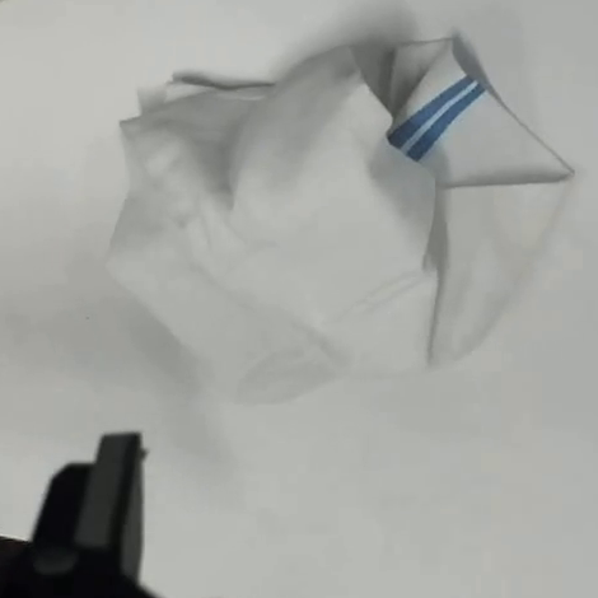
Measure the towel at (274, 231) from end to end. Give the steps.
Actual size ≈ 27.8 cm
Edges: (107, 264), (571, 173)
Apparent size = √((571 − 107)² + (264 − 173)²) = 473 px
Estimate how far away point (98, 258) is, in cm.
63.0
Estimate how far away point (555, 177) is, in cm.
53.4
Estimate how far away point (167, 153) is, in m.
0.52
